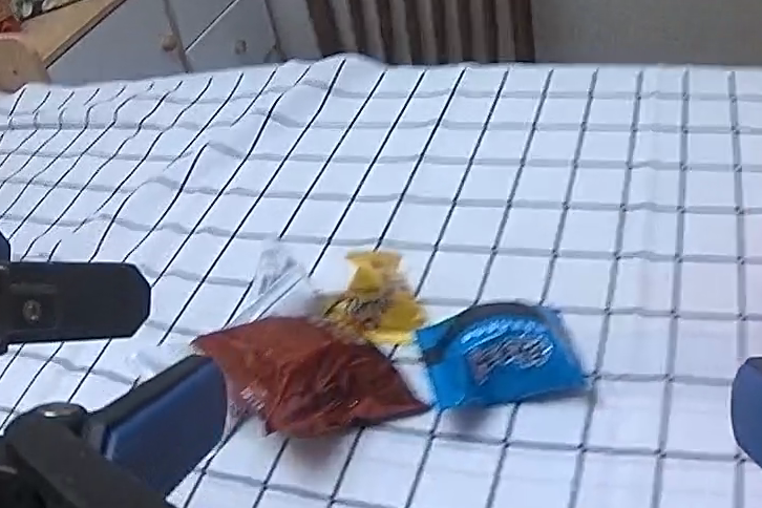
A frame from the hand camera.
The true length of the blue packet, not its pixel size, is 7.3 cm.
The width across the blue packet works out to 5.1 cm.
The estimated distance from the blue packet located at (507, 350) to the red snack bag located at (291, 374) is 10.4 cm.
